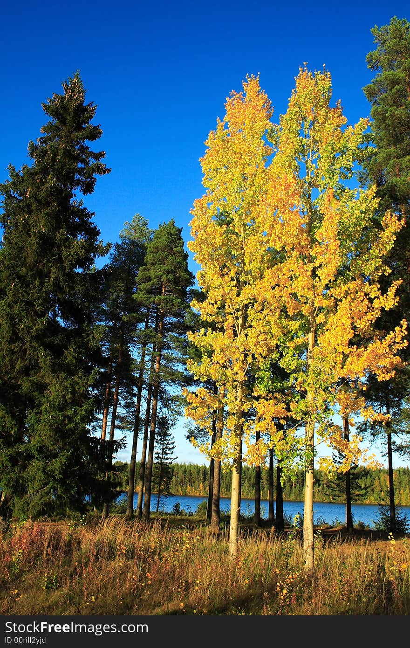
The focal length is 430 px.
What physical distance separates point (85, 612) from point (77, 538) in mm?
2937

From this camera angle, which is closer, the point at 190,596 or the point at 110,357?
the point at 190,596

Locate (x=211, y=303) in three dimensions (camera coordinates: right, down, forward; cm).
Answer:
(19, -61, 1288)

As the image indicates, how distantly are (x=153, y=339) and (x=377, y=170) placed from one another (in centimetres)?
1471

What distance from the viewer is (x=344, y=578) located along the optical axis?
26.3 ft

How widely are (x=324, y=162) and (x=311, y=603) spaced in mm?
10316

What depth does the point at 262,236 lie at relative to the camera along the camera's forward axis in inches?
459

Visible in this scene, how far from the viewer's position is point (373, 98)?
2161 cm

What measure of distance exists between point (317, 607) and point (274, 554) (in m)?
2.75

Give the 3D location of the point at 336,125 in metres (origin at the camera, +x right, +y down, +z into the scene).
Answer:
(3.78, -5.70, 12.31)

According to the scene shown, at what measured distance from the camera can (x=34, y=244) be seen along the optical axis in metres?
14.8

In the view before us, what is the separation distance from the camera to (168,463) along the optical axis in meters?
45.9

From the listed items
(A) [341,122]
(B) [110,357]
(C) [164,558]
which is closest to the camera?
(C) [164,558]

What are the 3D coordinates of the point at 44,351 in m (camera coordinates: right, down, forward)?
(-5.17, 0.88, 13.87)

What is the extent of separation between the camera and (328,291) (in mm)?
11070

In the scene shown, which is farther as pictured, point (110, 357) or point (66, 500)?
point (110, 357)

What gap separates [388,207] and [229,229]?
918 centimetres

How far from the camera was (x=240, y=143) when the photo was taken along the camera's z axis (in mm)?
13094

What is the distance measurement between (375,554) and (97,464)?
8756 mm

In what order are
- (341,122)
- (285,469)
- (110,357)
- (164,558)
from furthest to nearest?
(110,357) → (341,122) → (285,469) → (164,558)

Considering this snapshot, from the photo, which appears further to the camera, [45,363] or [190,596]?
[45,363]

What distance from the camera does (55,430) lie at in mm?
12852

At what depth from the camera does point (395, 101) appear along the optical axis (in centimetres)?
1992
